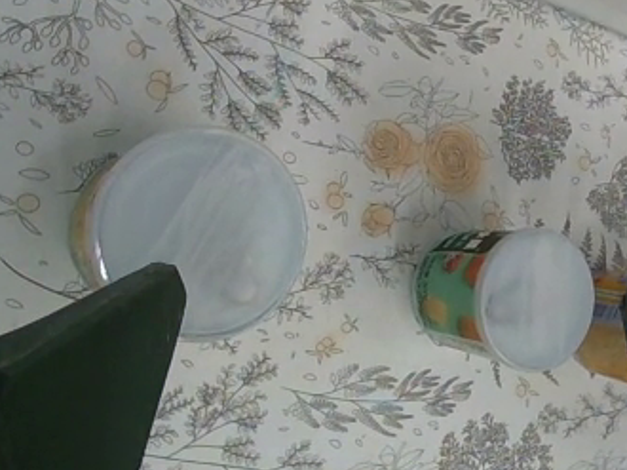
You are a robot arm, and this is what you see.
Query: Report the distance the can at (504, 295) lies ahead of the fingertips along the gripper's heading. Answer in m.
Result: roughly 0.102 meters
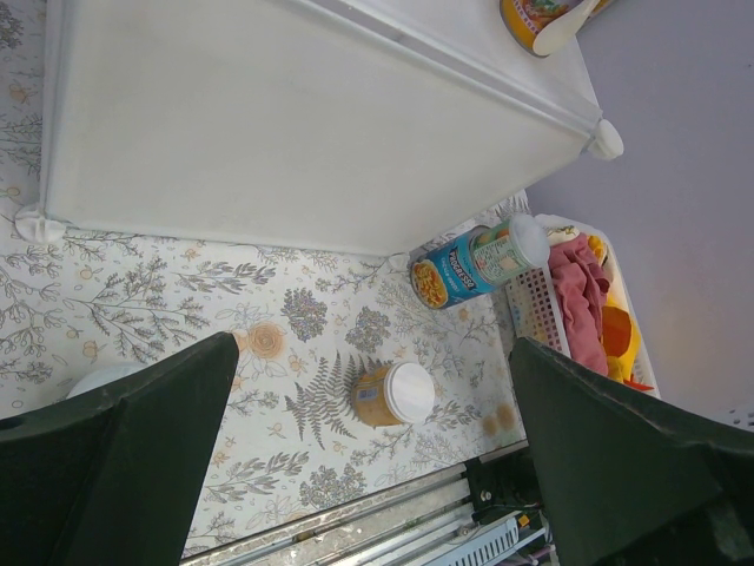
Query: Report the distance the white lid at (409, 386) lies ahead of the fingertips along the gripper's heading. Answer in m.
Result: roughly 0.152 meters
